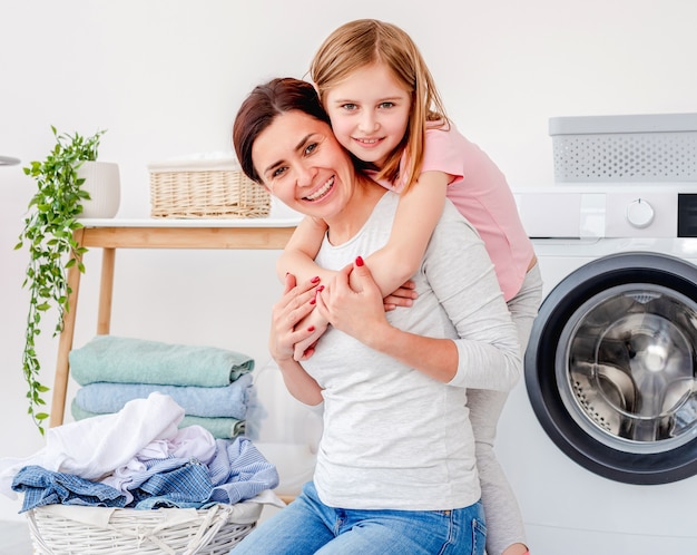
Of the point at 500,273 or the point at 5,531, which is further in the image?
the point at 5,531

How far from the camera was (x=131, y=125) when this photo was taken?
2662mm

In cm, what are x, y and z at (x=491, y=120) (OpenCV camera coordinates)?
(40, -44, 238)

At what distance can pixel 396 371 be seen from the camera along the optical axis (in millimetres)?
1088

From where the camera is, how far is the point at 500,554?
129 centimetres

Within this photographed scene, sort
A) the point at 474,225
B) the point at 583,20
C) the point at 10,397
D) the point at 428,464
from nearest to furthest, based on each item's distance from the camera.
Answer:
the point at 428,464
the point at 474,225
the point at 583,20
the point at 10,397

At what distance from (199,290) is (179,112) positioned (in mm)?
556

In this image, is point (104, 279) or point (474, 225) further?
point (104, 279)

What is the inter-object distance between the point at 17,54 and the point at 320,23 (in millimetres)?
1030

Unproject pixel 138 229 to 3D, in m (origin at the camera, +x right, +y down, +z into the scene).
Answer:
(-0.54, -0.12, 2.16)

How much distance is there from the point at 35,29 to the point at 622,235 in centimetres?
203

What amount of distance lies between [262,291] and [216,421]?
27.3 inches

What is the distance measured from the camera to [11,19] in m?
2.76

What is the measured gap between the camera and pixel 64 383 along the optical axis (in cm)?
221

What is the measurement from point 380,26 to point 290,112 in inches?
6.9

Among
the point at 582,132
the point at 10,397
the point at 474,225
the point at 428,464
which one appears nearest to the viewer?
the point at 428,464

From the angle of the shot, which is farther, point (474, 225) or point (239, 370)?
point (239, 370)

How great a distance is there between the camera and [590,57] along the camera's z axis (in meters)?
2.32

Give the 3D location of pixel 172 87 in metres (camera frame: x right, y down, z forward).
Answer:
(-0.55, -0.59, 2.63)

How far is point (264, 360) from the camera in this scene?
2504 mm

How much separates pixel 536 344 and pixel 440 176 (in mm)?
653

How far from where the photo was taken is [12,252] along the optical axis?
2.79 metres

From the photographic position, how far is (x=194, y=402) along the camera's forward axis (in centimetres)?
194
